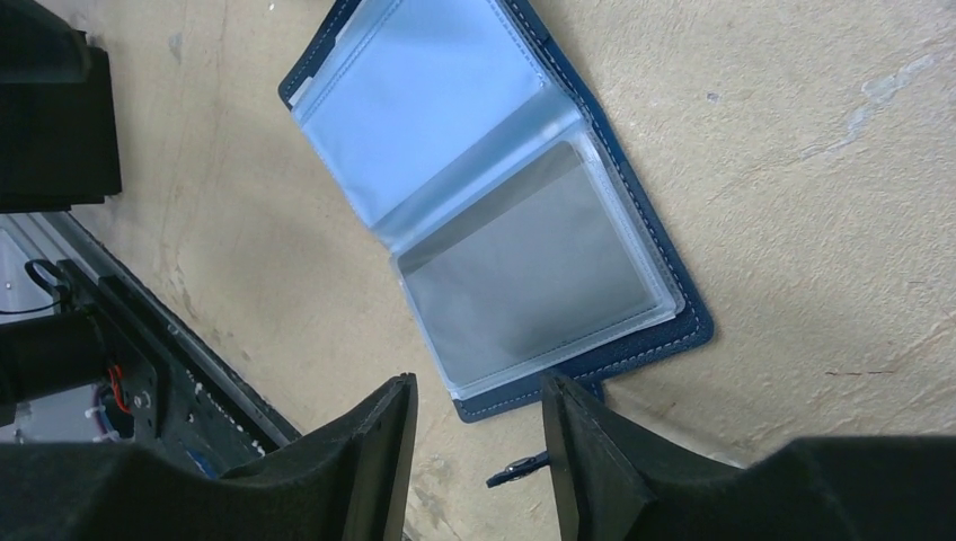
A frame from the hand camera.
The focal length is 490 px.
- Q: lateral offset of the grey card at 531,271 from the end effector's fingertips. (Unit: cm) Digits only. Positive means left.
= -1.7
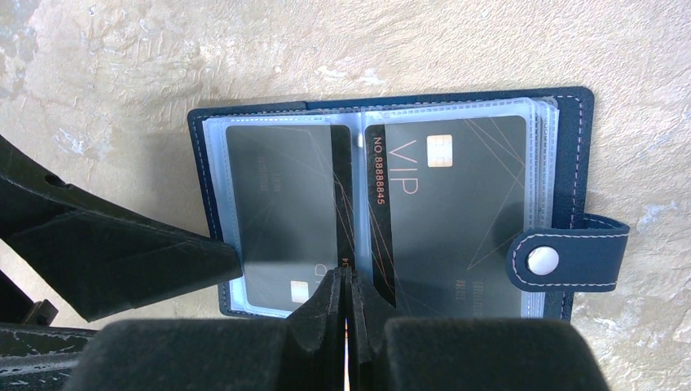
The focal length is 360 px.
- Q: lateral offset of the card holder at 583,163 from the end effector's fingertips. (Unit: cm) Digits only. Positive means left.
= -7.9
